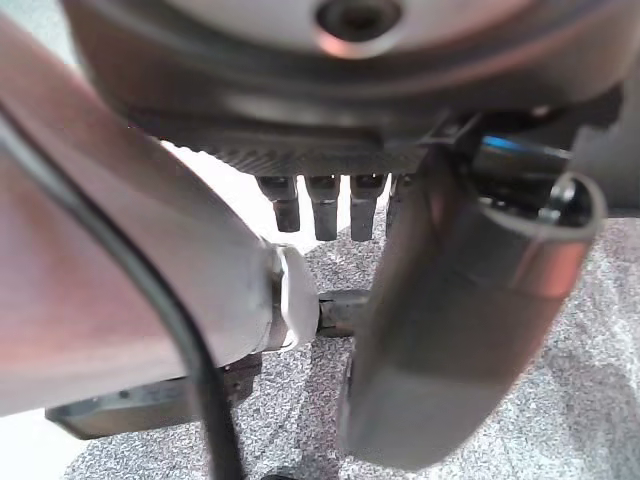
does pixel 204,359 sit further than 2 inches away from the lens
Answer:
yes
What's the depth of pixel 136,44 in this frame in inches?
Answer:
1.8 inches
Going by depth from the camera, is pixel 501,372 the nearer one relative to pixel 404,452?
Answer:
yes
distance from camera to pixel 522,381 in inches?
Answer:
16.4 inches
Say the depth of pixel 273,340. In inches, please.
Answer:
7.0 inches
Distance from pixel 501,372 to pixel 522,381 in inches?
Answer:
17.5 inches
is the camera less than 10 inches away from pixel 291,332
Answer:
yes
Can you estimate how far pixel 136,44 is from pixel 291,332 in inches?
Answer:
6.3 inches
